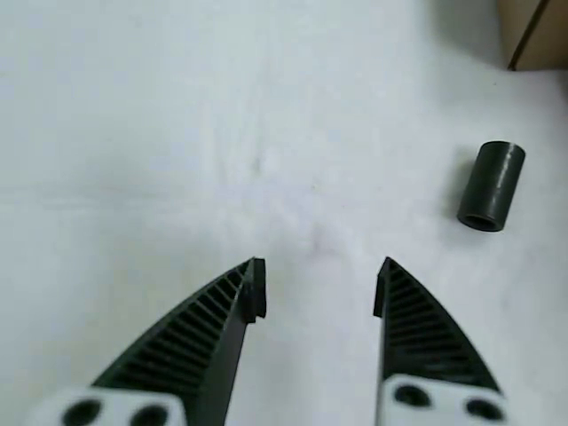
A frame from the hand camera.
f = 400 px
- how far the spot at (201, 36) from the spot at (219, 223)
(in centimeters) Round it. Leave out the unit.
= 11
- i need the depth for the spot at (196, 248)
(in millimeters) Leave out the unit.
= 188
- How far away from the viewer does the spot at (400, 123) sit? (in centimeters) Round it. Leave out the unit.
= 19
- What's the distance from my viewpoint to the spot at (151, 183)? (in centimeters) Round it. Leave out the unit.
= 20
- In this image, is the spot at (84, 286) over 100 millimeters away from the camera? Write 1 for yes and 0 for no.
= 1
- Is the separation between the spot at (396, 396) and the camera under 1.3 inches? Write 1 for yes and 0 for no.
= 0
